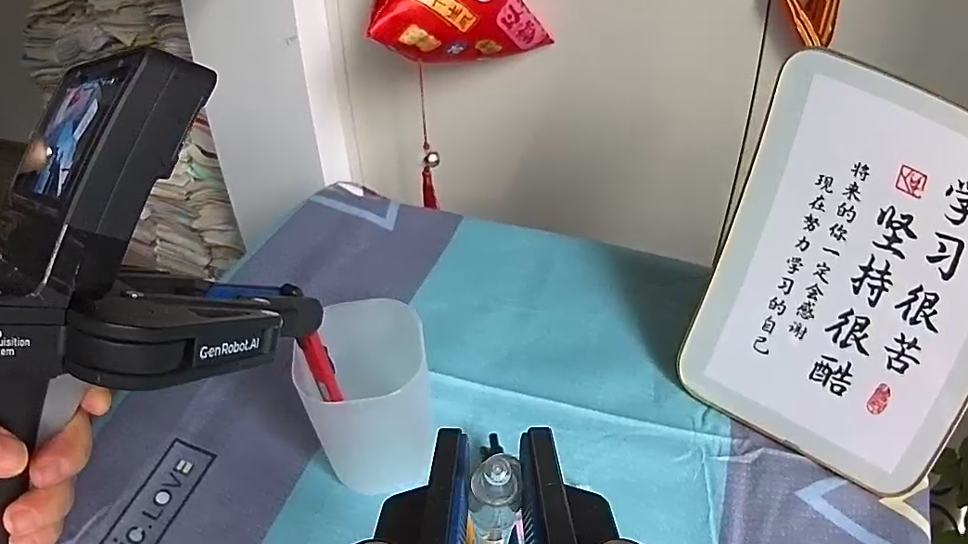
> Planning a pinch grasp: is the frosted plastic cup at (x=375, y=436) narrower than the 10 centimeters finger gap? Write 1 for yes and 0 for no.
1
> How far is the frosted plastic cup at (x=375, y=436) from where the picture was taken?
Close to 0.281 meters.
